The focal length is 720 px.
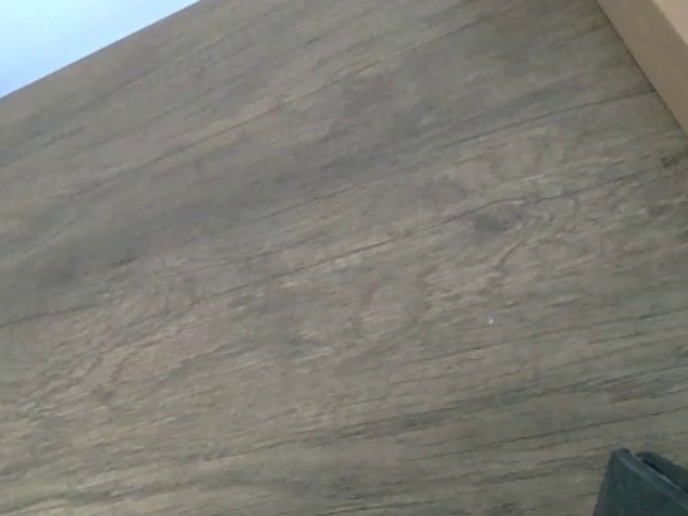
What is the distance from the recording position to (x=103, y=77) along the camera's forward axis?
507mm

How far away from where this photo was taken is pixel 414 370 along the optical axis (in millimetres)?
268

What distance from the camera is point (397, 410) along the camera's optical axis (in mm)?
260

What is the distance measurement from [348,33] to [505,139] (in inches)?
5.64

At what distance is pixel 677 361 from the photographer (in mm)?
236

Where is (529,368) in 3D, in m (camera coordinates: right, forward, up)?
(0.062, 0.252, -0.037)

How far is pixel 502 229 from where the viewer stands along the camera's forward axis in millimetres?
291

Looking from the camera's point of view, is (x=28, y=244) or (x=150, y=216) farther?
(x=28, y=244)

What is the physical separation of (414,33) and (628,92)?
127 millimetres

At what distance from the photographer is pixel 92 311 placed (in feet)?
1.161

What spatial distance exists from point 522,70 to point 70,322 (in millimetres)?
254

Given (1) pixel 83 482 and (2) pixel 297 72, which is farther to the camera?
(2) pixel 297 72

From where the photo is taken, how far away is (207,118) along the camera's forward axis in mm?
421

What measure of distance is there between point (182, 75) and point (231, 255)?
18.0 centimetres

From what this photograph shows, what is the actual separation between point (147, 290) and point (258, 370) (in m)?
0.089

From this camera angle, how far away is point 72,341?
13.64 inches

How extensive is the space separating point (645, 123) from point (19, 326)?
1.039 feet

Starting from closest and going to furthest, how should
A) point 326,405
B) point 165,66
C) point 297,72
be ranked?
point 326,405, point 297,72, point 165,66

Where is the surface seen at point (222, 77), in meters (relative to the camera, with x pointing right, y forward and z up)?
(-0.077, 0.442, 0.114)

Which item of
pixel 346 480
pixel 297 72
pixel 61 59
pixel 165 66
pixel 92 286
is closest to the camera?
pixel 346 480

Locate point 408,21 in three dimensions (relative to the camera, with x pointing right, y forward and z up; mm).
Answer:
(36, 401, 132)

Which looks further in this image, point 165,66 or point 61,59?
point 61,59

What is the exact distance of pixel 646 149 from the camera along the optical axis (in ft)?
0.950
